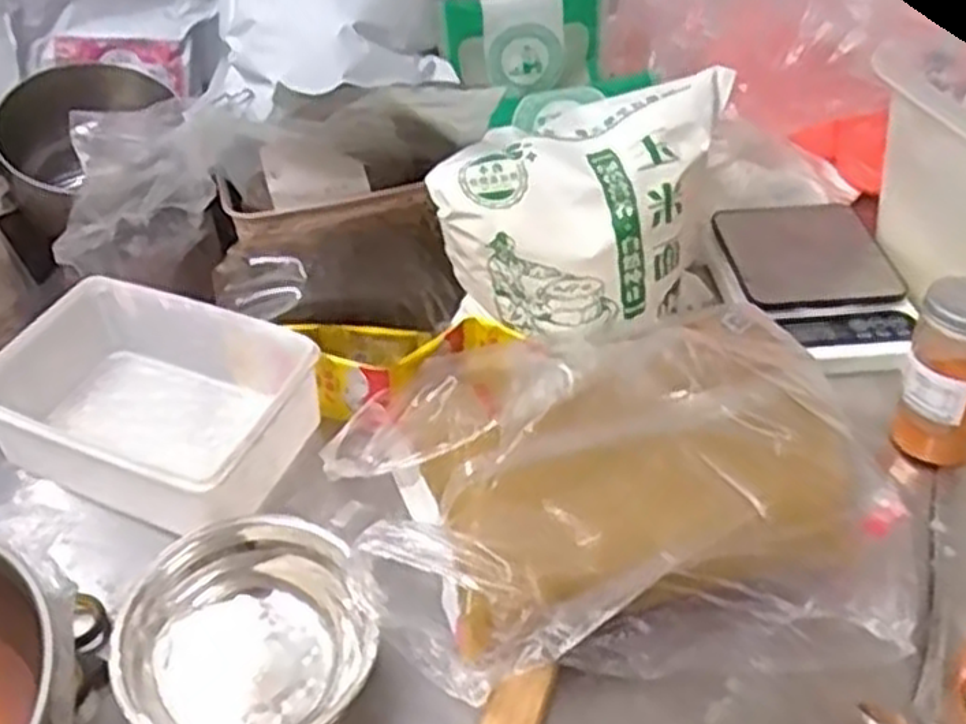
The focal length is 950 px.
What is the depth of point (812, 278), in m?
0.725
